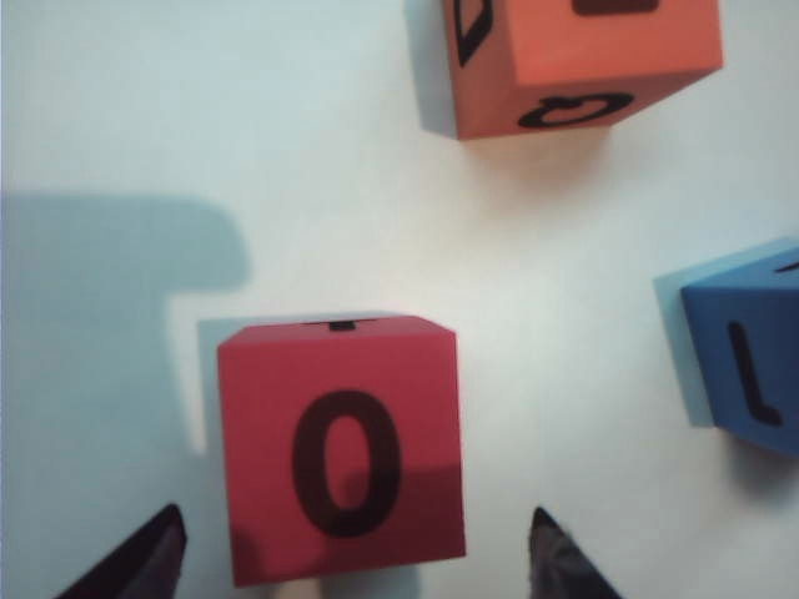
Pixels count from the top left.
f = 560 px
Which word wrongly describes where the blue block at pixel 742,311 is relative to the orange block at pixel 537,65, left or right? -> left
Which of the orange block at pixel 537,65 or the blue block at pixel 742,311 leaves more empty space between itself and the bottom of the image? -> the orange block
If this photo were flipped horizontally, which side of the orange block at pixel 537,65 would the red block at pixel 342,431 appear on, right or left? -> right
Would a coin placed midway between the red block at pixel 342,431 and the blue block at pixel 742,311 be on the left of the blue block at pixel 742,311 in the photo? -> yes
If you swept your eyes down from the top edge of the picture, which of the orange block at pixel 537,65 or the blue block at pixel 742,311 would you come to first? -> the orange block
